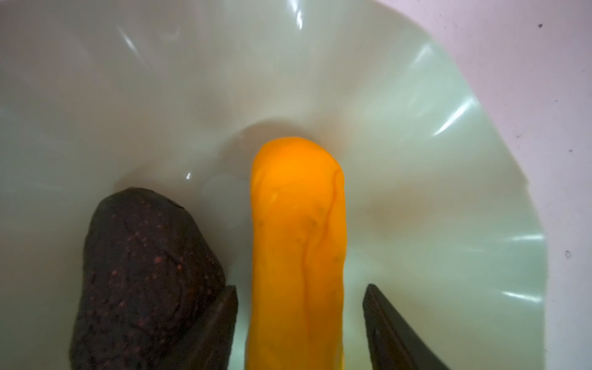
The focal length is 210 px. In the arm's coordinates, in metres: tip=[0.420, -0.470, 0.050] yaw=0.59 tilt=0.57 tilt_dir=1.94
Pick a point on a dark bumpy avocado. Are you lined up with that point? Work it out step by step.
Dark bumpy avocado: at (153, 278)
Where the gripper would land: (296, 301)
Gap right in the image ≈ -0.054 m
Gap up in the image ≈ 0.017 m
Image right, in the arm's axes = (cos(yaw), sin(yaw)) = (cos(0.59), sin(0.59)) = (0.831, 0.556)
Image up, in the arm's axes = (-sin(yaw), cos(yaw)) = (-0.556, 0.831)
Move = gap right * image right + gap up * image up = -0.054 * (0.831, 0.556) + 0.017 * (-0.556, 0.831) = (-0.054, -0.016) m
Goal = tip + move = (0.420, -0.470) + (-0.054, -0.016) = (0.366, -0.486) m
Distance to move = sqrt((-0.054)^2 + (-0.016)^2) = 0.056 m
Lined up (within 0.02 m)? 0.056 >= 0.02, so no
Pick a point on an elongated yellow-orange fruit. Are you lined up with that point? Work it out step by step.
Elongated yellow-orange fruit: at (297, 175)
Where the gripper would land: (296, 301)
Gap right in the image ≈ -0.002 m
Gap up in the image ≈ 0.052 m
Image right, in the arm's axes = (cos(yaw), sin(yaw)) = (cos(0.59), sin(0.59)) = (0.831, 0.556)
Image up, in the arm's axes = (-sin(yaw), cos(yaw)) = (-0.556, 0.831)
Move = gap right * image right + gap up * image up = -0.002 * (0.831, 0.556) + 0.052 * (-0.556, 0.831) = (-0.031, 0.042) m
Goal = tip + move = (0.420, -0.470) + (-0.031, 0.042) = (0.389, -0.428) m
Distance to move = sqrt((-0.031)^2 + 0.042^2) = 0.052 m
Lined up (within 0.02 m)? 0.052 >= 0.02, so no
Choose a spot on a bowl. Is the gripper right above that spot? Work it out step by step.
Bowl: at (91, 90)
Where the gripper would land: (296, 301)
Gap right in the image ≈ -0.073 m
Gap up in the image ≈ 0.078 m
Image right, in the arm's axes = (cos(yaw), sin(yaw)) = (cos(0.59), sin(0.59)) = (0.831, 0.556)
Image up, in the arm's axes = (-sin(yaw), cos(yaw)) = (-0.556, 0.831)
Move = gap right * image right + gap up * image up = -0.073 * (0.831, 0.556) + 0.078 * (-0.556, 0.831) = (-0.104, 0.024) m
Goal = tip + move = (0.420, -0.470) + (-0.104, 0.024) = (0.316, -0.446) m
Distance to move = sqrt((-0.104)^2 + 0.024^2) = 0.107 m
Lined up (within 0.02 m)? 0.107 >= 0.02, so no
